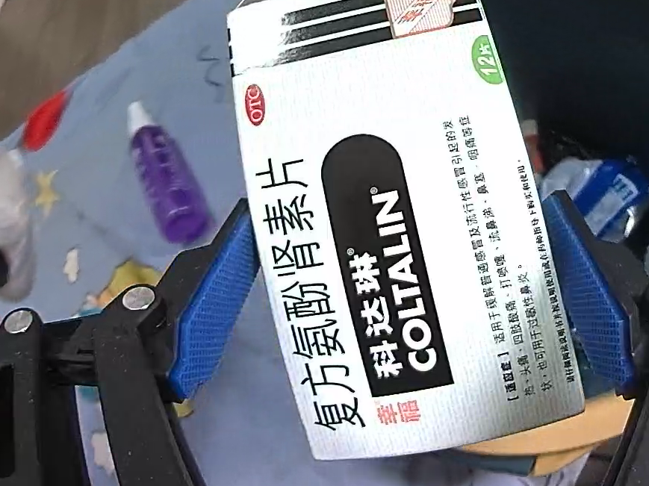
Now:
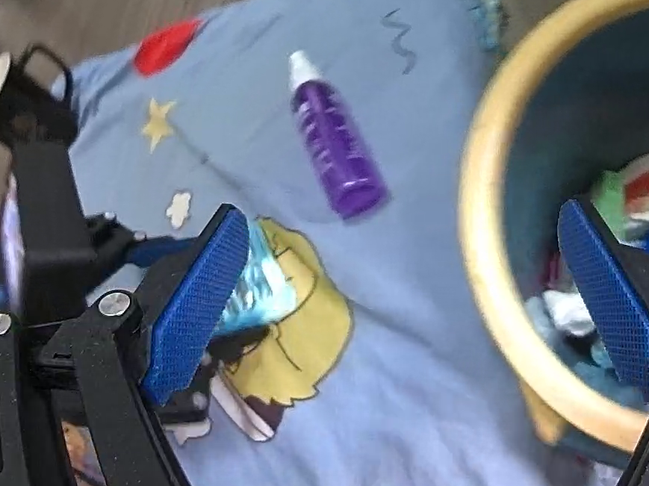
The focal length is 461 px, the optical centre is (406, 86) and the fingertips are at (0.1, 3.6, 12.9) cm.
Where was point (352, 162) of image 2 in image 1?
[173, 194]
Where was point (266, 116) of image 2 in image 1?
[122, 165]
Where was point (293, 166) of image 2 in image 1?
[138, 207]
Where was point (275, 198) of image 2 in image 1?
[131, 239]
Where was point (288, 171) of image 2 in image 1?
[137, 212]
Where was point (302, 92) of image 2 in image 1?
[137, 139]
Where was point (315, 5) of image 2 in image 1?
[156, 52]
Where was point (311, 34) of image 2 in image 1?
[154, 81]
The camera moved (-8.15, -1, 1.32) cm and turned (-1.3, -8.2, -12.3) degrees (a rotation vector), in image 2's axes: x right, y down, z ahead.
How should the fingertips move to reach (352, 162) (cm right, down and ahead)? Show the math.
In image 1: (173, 194)
Lens distortion: too large to triangulate
Depth by eye ≈ 24.4 cm
Right of the camera = (x - centre x) · depth / focal length = (352 - 406) · 24.4 / 461 = -2.9 cm
Down from the camera = (y - centre y) · depth / focal length = (162 - 86) · 24.4 / 461 = 4.0 cm
Offset = (right, down, depth) - fingertips = (-2.9, 4.0, 24.4) - (0.1, 3.6, 12.9) = (-3.0, 0.4, 11.5) cm
If I closed now, would that point be between the fingertips? no
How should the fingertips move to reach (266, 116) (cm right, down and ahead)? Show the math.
In image 1: (122, 165)
Lens distortion: too large to triangulate
Depth by eye ≈ 31.7 cm
Right of the camera ≈ -9.9 cm
Down from the camera ≈ 2.1 cm
Offset = (right, down, depth) - fingertips = (-9.9, 2.1, 31.7) - (0.1, 3.6, 12.9) = (-10.0, -1.5, 18.8) cm
If I closed now, would that point be between the fingertips? no
